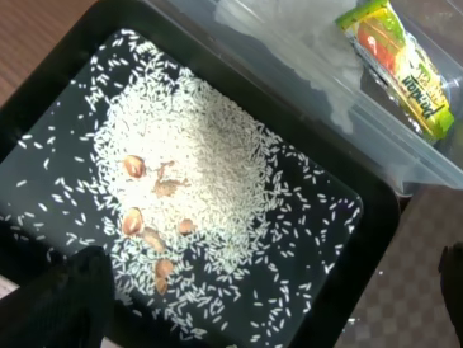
Query: Does the black rice tray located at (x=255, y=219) appear on the left or right relative to the tool tip?
a: right
b: left
Result: b
Query: Determine if the end effector, advanced 30cm along its pointing direction, would still be short of the black rice tray.
a: No
b: Yes
Result: a
